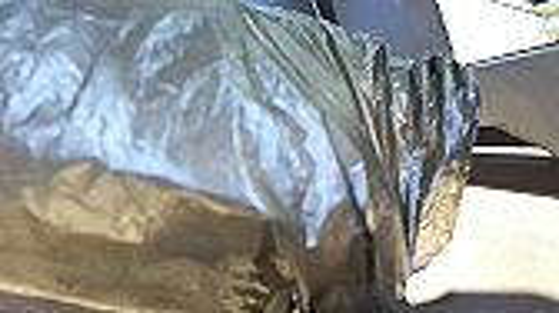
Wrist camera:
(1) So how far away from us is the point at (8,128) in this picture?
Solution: 0.082 m.
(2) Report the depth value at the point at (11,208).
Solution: Roughly 0.086 m.
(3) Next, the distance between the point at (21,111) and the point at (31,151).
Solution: Roughly 0.012 m.
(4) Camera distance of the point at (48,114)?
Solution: Somewhere near 0.088 m.
